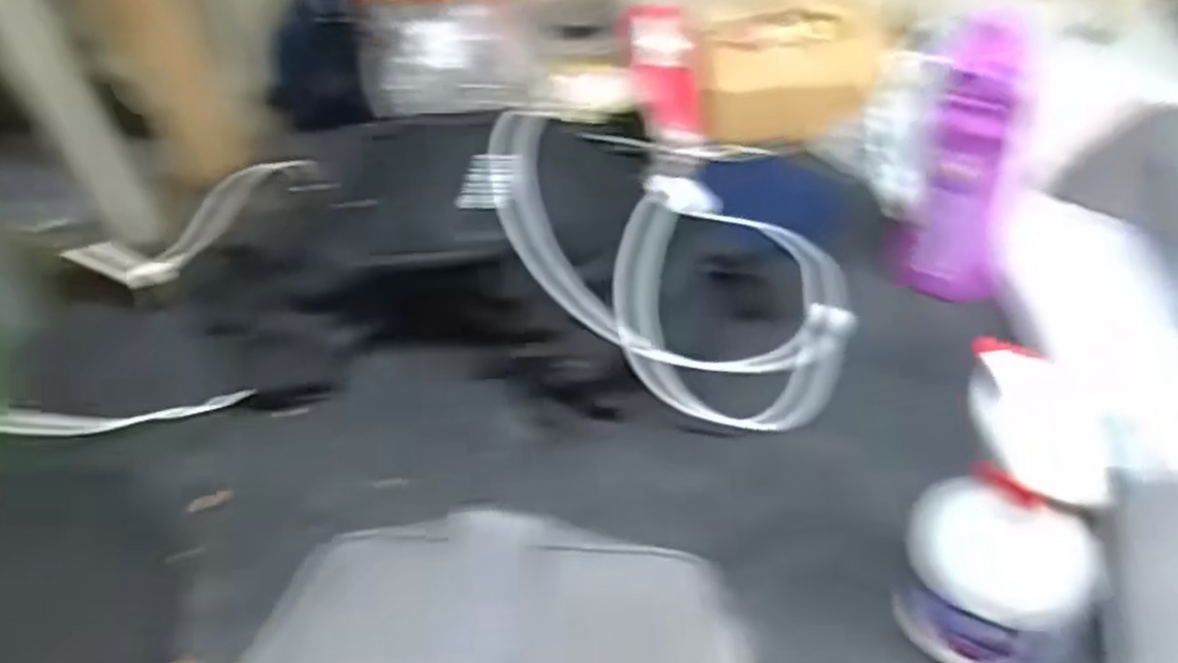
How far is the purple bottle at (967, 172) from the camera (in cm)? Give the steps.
Edges: (1000, 7), (947, 299)
Real size ≈ 24.0 cm
Size in pixels = sqrt((1000 - 947)^2 + (299 - 7)^2) = 297 px
Focal length ≈ 820 px
Distance from the camera = focal length * real size / size in pixels = 820 * 24.0 / 297 = 66.3 cm
